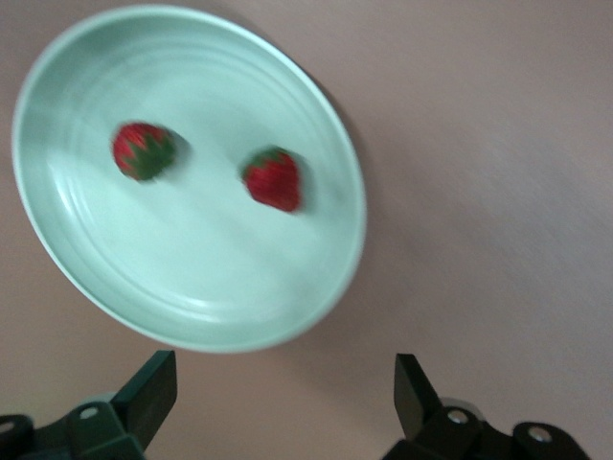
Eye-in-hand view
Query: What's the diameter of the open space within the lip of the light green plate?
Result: around 192 mm
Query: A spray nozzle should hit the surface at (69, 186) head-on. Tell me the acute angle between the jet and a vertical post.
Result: around 29 degrees
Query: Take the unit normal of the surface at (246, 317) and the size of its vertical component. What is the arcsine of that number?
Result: around 47 degrees
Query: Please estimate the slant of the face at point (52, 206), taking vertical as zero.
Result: around 40 degrees
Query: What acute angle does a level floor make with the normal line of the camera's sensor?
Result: around 64 degrees
